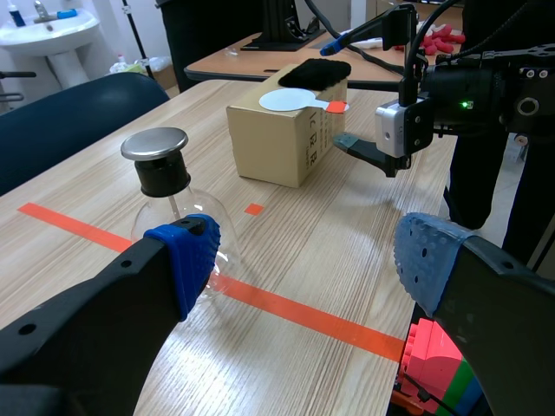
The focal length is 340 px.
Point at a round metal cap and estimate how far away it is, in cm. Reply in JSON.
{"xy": [154, 143], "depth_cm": 25.1}
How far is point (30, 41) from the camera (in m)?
1.88
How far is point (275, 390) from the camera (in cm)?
25.5
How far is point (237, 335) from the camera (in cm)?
29.3
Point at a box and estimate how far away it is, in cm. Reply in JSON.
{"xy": [278, 145], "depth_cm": 42.4}
